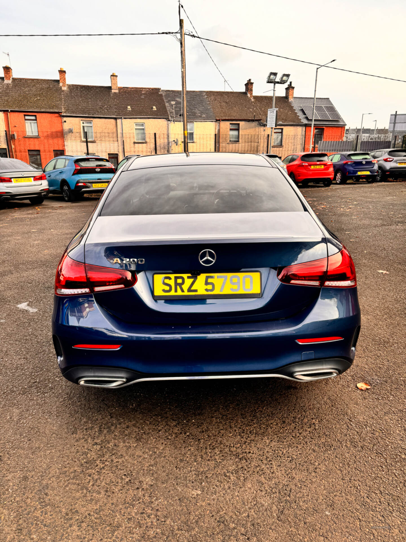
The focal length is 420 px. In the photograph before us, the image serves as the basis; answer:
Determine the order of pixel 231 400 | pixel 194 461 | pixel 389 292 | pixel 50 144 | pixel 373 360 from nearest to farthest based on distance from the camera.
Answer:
1. pixel 194 461
2. pixel 231 400
3. pixel 373 360
4. pixel 389 292
5. pixel 50 144

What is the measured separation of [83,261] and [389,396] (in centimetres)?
209

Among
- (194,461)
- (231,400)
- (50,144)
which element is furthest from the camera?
(50,144)

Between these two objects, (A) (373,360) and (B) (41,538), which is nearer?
(B) (41,538)

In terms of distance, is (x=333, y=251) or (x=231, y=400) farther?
(x=231, y=400)

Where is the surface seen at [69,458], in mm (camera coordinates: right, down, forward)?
(-700, 986, 2201)

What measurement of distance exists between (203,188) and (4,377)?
1961 millimetres

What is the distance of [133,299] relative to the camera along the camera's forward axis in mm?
2119

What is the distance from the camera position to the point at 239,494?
1953mm

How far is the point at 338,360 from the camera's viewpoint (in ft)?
7.41

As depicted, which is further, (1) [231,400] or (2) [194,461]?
(1) [231,400]

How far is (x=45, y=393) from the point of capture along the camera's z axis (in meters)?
2.82

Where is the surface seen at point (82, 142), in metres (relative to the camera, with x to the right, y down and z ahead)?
(-10.72, -11.47, 37.34)

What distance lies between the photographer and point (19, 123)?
35531 millimetres

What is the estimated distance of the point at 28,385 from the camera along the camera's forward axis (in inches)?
114

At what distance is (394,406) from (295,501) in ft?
3.48

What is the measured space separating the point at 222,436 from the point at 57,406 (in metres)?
1.08

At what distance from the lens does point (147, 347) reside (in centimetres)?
212

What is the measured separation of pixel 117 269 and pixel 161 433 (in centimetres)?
100

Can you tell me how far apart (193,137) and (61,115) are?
11963 mm

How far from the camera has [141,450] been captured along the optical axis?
89.2 inches

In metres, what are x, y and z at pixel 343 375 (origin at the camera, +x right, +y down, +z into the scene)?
(1.01, 0.74, 3.00)

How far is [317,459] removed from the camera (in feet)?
7.14
